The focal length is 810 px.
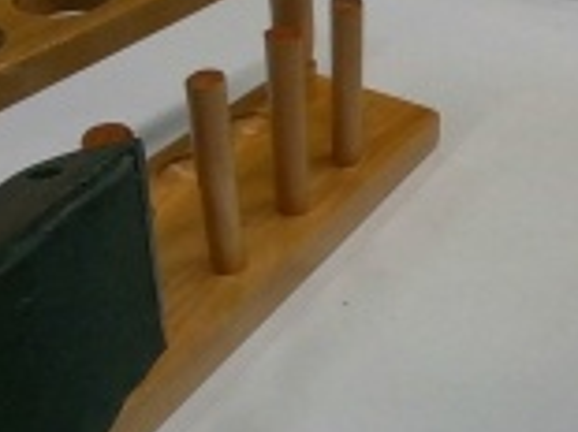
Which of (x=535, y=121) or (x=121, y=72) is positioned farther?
(x=121, y=72)

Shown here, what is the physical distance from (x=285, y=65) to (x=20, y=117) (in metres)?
0.15

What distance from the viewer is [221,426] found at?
0.687 feet

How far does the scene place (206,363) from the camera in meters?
0.22

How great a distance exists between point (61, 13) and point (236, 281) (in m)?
0.08

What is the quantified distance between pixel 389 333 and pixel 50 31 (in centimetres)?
11.4

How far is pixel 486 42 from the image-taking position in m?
0.36

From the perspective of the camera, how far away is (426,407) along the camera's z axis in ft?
0.68

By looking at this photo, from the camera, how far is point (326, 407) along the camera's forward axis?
210 millimetres

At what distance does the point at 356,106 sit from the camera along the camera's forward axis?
25.2 cm

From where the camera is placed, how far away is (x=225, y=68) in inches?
14.00

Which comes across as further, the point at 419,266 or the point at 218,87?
the point at 419,266

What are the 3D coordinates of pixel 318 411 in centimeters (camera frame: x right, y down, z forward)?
(0.8, 4.8, 21.0)

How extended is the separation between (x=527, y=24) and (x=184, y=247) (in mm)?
221

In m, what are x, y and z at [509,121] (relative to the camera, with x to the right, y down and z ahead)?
(0.086, -0.037, 0.309)

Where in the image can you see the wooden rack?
(24,13)

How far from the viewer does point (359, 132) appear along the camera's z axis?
26.0 cm

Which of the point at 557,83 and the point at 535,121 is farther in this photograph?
the point at 557,83
